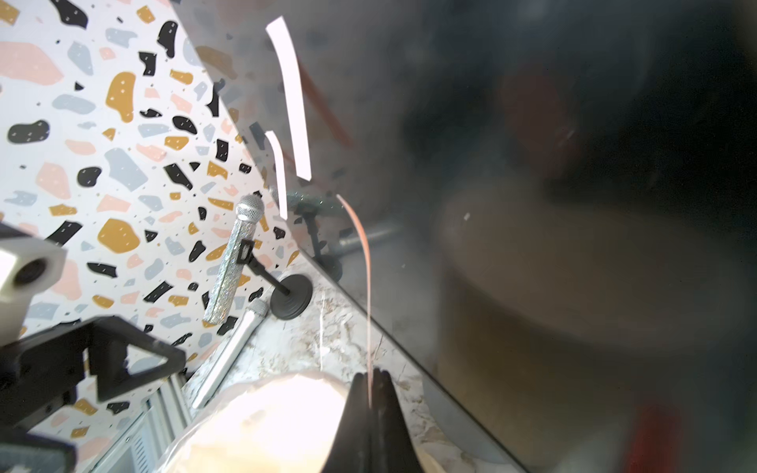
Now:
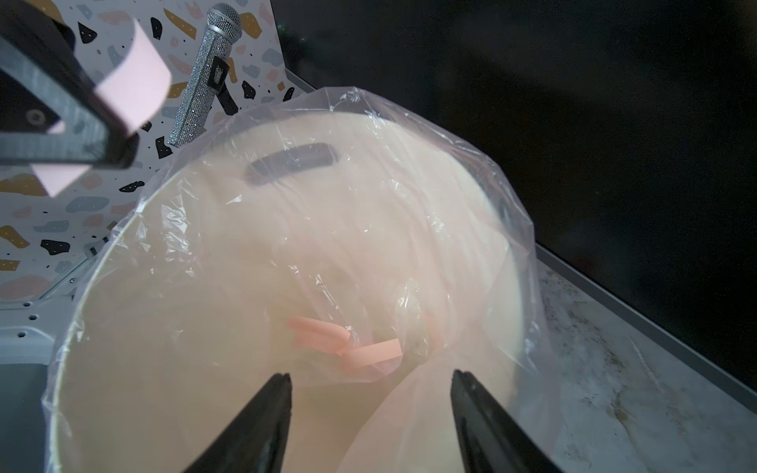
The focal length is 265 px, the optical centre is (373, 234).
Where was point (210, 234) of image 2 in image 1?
out of view
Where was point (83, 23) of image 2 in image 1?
[148, 229]
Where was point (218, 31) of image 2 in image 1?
[244, 219]
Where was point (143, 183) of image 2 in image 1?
[191, 334]
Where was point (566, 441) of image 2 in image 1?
out of view
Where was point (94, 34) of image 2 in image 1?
[155, 234]
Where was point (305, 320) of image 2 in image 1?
out of view
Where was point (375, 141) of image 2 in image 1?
hidden
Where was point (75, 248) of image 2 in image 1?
[134, 404]
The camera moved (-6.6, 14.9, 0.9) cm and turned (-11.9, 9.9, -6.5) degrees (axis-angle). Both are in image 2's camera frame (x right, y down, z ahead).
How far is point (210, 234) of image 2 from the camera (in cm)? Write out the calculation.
Match in image 1: out of view, so can't triangulate
Estimated depth ≈ 22.9 cm
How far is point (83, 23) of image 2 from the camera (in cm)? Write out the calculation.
Match in image 1: (148, 229)
Lens distortion: small, but non-square pixels can throw off triangulation
Estimated depth ≈ 42.5 cm
